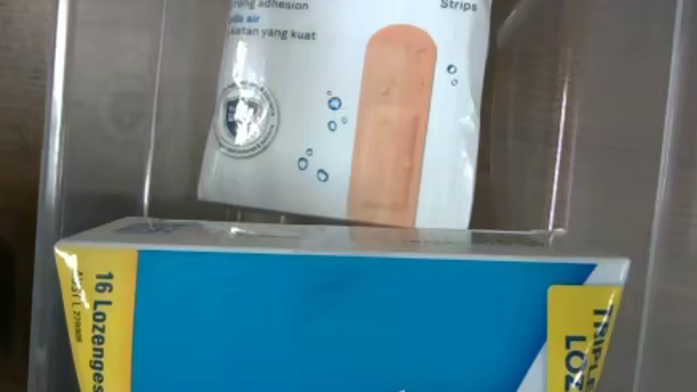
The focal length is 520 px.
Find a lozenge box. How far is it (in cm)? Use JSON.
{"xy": [338, 373], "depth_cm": 6.8}
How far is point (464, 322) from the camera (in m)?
0.068
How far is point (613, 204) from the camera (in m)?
0.184
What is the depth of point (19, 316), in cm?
20.8
